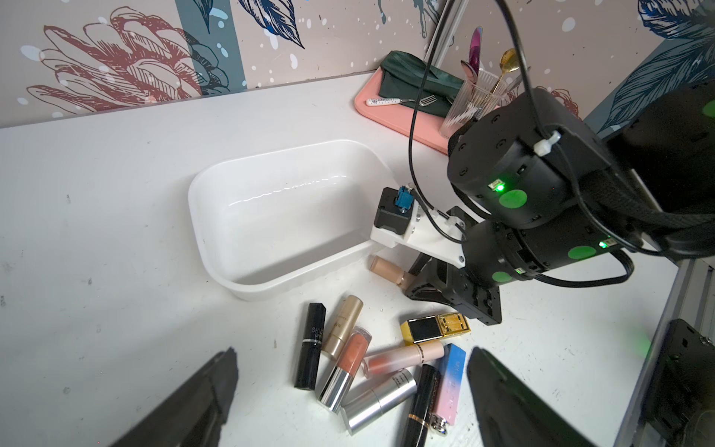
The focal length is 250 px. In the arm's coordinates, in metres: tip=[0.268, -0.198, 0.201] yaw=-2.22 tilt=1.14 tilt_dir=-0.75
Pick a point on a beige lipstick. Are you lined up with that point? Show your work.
Beige lipstick: at (389, 269)
Going straight down, the gripper lands at: (312, 401)
Error right in the image ≈ 0.081 m
Error up in the image ≈ 0.127 m
Image right, in the arm's axes = (cos(yaw), sin(yaw)) = (cos(-2.22), sin(-2.22)) = (-0.605, -0.797)
Image up, in the arm's axes = (-sin(yaw), cos(yaw)) = (0.797, -0.605)
Move = error right × image right + error up × image up = 0.081 × (-0.605, -0.797) + 0.127 × (0.797, -0.605) = (0.052, -0.141) m
New position = tip + move = (0.268, -0.198) + (0.052, -0.141) = (0.320, -0.339) m
Distance to move = √(0.052² + (-0.141)²) = 0.150 m
Lined up (within 0.02 m)? 0.150 ≥ 0.02, so no
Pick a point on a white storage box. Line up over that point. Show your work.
White storage box: at (286, 217)
Going straight down, the gripper lands at: (312, 401)
Error right in the image ≈ -0.055 m
Error up in the image ≈ 0.197 m
Image right, in the arm's axes = (cos(yaw), sin(yaw)) = (cos(-2.22), sin(-2.22)) = (-0.605, -0.797)
Image up, in the arm's axes = (-sin(yaw), cos(yaw)) = (0.797, -0.605)
Move = error right × image right + error up × image up = -0.055 × (-0.605, -0.797) + 0.197 × (0.797, -0.605) = (0.190, -0.075) m
New position = tip + move = (0.268, -0.198) + (0.190, -0.075) = (0.458, -0.273) m
Distance to move = √(0.190² + (-0.075)²) = 0.204 m
Lined up before moving (within 0.02 m)? 0.204 ≥ 0.02, so no
